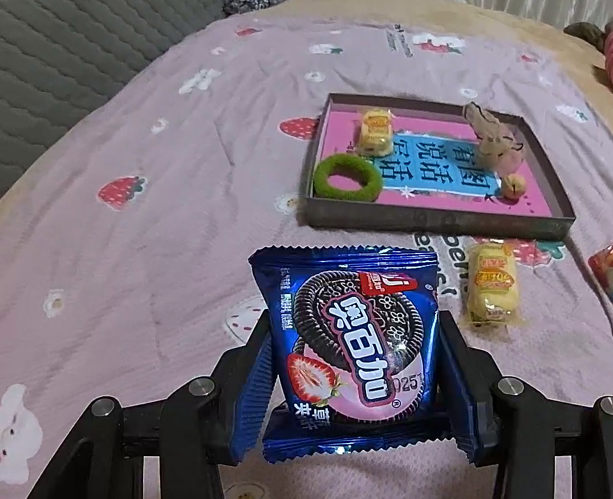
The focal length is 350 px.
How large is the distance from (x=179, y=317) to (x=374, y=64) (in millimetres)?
567

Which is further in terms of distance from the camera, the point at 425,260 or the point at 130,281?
the point at 130,281

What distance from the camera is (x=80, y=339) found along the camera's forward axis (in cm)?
26.4

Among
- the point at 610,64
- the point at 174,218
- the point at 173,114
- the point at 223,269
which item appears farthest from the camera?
the point at 610,64

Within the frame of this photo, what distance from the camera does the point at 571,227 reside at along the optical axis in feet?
1.08

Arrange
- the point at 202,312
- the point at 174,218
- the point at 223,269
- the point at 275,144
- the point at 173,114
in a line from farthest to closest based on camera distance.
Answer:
the point at 173,114 > the point at 275,144 > the point at 174,218 > the point at 223,269 > the point at 202,312

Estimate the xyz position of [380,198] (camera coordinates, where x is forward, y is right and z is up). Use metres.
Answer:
(0.379, 0.080, 0.055)

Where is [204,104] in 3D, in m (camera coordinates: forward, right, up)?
(0.517, -0.170, 0.226)

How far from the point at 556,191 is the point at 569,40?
1.32 meters

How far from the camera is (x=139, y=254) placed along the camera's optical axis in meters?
0.33

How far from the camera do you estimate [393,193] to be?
0.38 metres

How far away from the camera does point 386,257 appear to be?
120 millimetres

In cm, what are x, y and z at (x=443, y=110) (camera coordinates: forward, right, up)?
(46.8, 20.0, 20.8)

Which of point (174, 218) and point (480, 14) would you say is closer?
point (174, 218)

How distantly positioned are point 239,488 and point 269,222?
247 millimetres

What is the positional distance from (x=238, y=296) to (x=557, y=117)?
2.002ft

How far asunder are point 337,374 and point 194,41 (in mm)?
852

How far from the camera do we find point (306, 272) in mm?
118

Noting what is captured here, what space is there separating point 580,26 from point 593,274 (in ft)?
5.67

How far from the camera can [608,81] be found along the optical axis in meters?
0.69

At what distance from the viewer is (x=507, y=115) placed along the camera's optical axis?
0.45m

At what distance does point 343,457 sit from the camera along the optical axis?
0.21m

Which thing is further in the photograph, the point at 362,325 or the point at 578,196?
the point at 578,196
